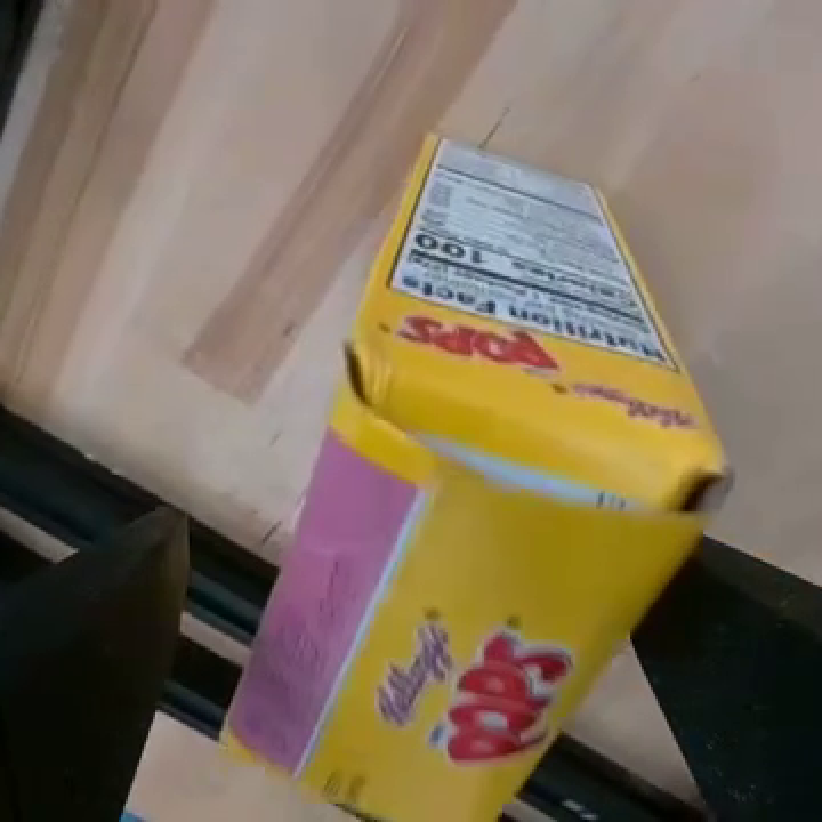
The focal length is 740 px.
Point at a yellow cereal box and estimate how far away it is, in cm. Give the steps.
Position in the image: (517, 471)
Edges: (321, 448), (679, 566)
Size in pixels = √((679 - 321)² + (566 - 448)²) = 377 px
Real size ≈ 3.8 cm
Depth = focal length · real size / size in pixels = 740 · 3.8 / 377 = 7.5 cm
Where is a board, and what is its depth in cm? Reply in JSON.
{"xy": [818, 144], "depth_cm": 15.6}
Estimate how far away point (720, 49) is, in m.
0.15
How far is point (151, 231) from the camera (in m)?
0.19
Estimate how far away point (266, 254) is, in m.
0.19
